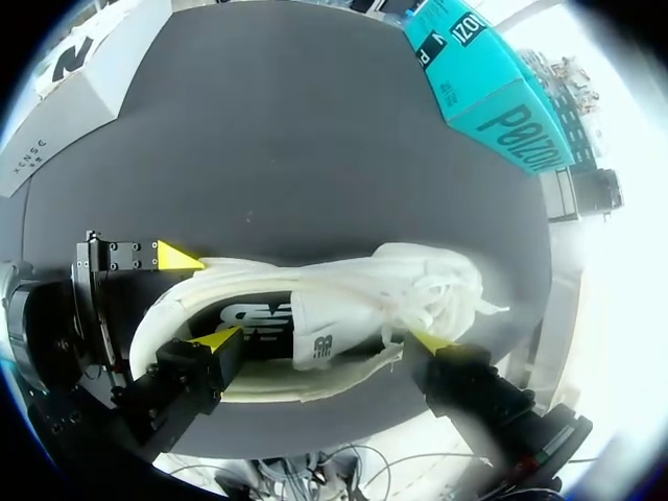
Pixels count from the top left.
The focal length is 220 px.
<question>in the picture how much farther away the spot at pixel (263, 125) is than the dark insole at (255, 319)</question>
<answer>~38 millimeters</answer>
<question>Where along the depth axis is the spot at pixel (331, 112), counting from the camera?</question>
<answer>~202 millimeters</answer>
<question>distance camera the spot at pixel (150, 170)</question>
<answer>~148 millimeters</answer>
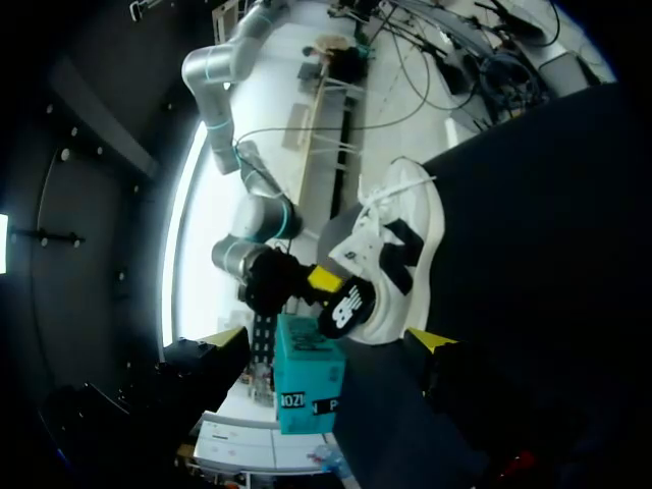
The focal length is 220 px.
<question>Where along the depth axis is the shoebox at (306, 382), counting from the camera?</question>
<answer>~465 millimeters</answer>
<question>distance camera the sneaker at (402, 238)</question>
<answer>~271 millimeters</answer>
